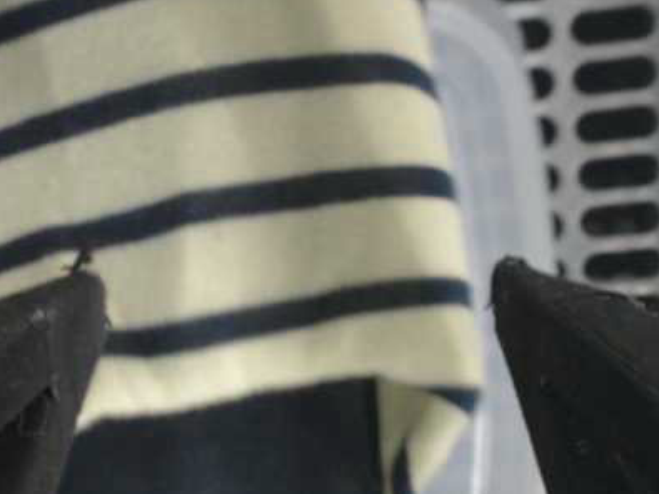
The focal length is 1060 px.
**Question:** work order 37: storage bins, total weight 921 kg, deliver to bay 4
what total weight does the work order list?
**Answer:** 921 kg

**Question:** How far off is pixel (x=351, y=59) from whoever took this picture?
**Answer:** It's 22.5 cm away.

**Question:** distance from camera to pixel (x=232, y=324)?
**Answer:** I'd estimate 22.8 cm.

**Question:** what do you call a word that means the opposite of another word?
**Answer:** an antonym

**Question:** Distance of the point @ (x=181, y=115) from the lens?
**Answer:** It's roughly 22.5 cm from the lens.

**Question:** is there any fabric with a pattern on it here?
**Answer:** yes, there's a striped piece of fabric.

**Question:** What's the depth to pixel (x=276, y=161)?
**Answer:** The camera is 22.5 cm from pixel (x=276, y=161).

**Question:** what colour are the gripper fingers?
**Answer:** black or very dark grey

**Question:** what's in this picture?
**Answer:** a folded striped piece of fabric sits between two dark gripper fingers, with a clear plastic edge and a grey slotted surface beside it.

